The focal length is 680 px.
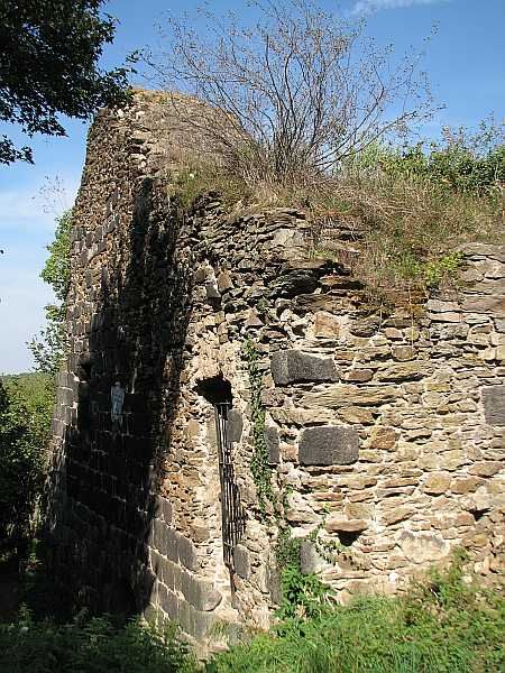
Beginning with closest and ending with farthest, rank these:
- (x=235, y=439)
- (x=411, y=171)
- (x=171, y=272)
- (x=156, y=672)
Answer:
(x=156, y=672), (x=235, y=439), (x=171, y=272), (x=411, y=171)

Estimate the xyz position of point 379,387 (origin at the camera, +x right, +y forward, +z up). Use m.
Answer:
(0.95, 5.05, -0.38)

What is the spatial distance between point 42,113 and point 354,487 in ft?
14.8

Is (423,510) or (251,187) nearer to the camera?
(423,510)

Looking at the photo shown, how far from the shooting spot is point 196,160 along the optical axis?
707cm

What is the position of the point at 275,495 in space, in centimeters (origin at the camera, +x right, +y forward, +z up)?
(17, 509, -119)

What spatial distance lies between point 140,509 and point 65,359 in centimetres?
414

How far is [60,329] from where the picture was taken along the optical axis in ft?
57.8

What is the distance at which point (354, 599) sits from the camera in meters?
4.68

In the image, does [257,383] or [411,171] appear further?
[411,171]

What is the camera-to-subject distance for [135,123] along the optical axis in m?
8.44

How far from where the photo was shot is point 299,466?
491cm

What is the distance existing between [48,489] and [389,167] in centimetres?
751

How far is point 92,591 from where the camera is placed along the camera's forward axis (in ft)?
28.5

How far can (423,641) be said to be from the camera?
13.6ft

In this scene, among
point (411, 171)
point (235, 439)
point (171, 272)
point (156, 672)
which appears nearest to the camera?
point (156, 672)

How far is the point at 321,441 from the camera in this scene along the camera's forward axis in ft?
16.0

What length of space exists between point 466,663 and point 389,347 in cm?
219

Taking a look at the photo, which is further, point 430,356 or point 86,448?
point 86,448

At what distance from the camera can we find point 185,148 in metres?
7.57

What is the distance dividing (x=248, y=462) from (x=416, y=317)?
176cm

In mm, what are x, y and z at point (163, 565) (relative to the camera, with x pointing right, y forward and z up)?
(-916, 6988, -2357)

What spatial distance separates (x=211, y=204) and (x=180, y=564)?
3474 mm
